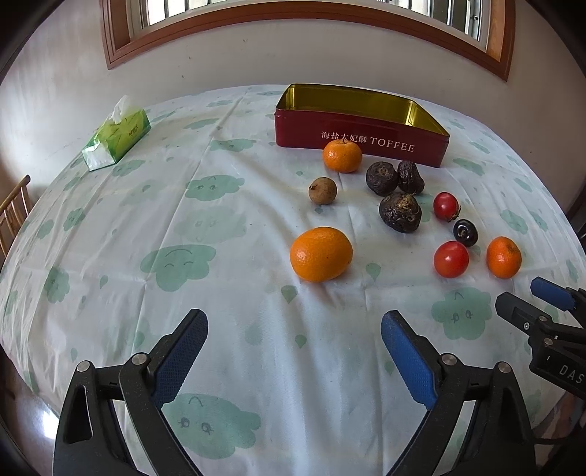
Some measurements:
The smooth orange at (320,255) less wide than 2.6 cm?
no
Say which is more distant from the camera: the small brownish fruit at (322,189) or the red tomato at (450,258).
small brownish fruit
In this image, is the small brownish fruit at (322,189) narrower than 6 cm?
yes
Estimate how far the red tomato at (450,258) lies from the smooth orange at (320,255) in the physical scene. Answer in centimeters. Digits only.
10.1
